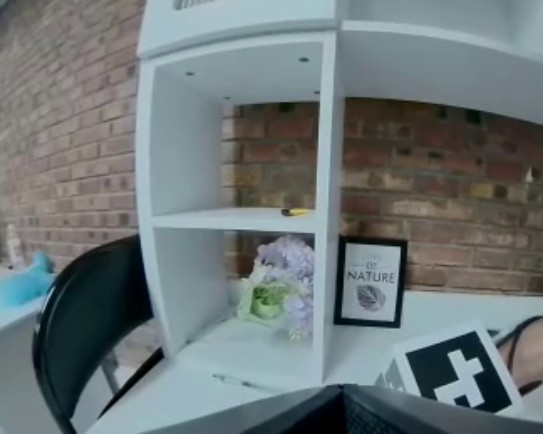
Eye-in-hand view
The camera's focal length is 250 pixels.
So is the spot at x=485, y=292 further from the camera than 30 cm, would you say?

Yep.

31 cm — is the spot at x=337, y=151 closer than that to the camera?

Nope.

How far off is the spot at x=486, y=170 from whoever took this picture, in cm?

Approximately 47.4 cm.

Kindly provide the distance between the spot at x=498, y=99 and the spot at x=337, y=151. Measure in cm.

Approximately 34.0 cm.

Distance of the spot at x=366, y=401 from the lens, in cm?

Approximately 7.5 cm.

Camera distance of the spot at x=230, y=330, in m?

Approximately 0.499 m.

